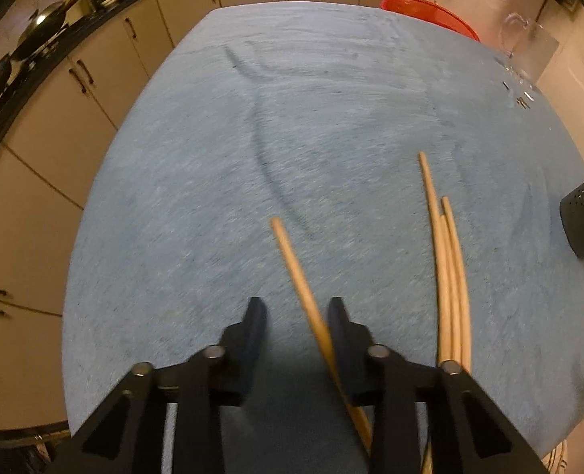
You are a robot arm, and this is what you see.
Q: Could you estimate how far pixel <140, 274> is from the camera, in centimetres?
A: 13.1 centimetres
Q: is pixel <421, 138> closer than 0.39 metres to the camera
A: Yes
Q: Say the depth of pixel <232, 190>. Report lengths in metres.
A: 0.149 metres
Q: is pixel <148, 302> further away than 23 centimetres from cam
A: No
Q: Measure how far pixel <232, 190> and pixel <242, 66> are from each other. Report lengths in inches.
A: 6.1 inches
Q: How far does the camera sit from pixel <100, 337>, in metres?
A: 0.116 metres
